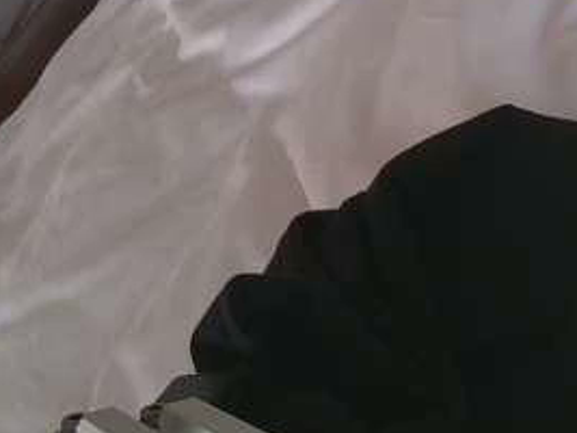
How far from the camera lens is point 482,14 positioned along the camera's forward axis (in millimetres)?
306

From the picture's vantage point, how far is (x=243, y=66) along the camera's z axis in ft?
1.90

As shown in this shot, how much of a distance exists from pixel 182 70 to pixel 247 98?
0.15m

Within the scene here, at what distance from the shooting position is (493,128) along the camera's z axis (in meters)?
0.22

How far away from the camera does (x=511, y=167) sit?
8.45 inches

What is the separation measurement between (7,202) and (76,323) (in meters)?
0.51

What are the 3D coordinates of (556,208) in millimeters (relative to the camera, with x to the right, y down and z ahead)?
(67, -2, 206)

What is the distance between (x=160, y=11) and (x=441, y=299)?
0.73 meters

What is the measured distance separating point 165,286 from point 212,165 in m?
0.10

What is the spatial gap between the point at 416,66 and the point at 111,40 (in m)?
0.80

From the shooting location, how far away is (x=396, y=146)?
31.5 centimetres

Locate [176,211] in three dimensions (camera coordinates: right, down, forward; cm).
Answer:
(-6.7, -0.3, 53.4)

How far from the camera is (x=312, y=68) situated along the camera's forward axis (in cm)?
47.3

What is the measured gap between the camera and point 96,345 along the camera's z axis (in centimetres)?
51.2

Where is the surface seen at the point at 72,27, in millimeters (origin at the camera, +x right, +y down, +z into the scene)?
(-730, -652, 3024)

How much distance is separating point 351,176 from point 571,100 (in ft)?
0.38

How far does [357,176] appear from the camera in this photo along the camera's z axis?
0.34 m

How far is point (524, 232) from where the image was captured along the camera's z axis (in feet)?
0.68
